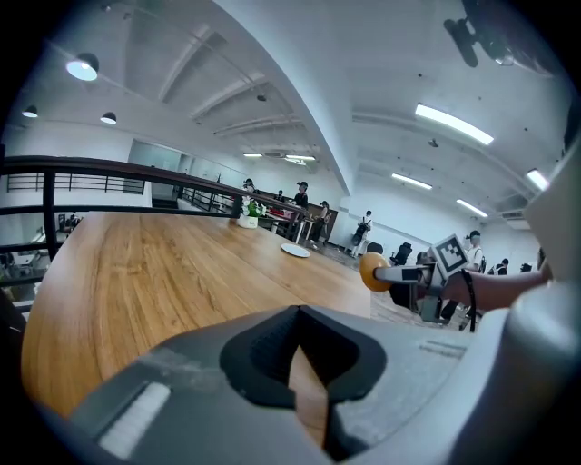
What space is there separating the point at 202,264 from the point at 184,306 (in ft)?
0.506

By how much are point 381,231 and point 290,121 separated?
4.610 meters

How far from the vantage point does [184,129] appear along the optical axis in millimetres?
3673

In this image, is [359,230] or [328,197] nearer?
[359,230]

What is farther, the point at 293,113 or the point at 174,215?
the point at 293,113

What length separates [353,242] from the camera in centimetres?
445.1

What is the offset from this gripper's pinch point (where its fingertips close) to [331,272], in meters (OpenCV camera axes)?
(0.157, 0.110, 0.454)

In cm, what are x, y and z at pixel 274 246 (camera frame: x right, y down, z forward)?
(-9.3, 5.8, 66.7)

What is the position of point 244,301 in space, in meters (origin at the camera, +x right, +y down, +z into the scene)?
(-0.101, 0.139, 0.258)

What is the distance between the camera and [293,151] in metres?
4.739

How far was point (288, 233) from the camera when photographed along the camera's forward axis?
7.471 feet

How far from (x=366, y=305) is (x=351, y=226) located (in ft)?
16.091

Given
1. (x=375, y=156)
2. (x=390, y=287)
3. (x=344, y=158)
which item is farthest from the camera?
(x=375, y=156)

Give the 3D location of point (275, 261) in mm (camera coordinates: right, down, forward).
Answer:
(-68, 100, 509)

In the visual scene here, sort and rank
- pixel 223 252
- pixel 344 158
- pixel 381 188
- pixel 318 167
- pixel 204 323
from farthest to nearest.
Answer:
pixel 318 167 → pixel 381 188 → pixel 344 158 → pixel 223 252 → pixel 204 323

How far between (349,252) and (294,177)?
12.200ft

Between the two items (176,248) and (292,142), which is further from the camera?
(292,142)

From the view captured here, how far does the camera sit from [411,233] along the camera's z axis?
154.02 inches

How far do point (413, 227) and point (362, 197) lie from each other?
2.125 m

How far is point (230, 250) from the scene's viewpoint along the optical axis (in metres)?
0.467

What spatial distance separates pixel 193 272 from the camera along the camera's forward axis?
28.1 cm

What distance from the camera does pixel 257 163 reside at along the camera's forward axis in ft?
18.328

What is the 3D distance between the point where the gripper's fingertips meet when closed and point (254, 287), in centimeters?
24.3

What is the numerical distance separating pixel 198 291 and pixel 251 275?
0.151 metres

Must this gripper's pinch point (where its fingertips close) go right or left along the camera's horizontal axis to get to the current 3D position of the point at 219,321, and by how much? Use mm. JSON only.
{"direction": "left", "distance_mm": 131}

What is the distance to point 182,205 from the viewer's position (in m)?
4.078

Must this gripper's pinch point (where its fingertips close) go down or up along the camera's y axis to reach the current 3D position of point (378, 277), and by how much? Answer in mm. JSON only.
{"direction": "down", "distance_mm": 24}
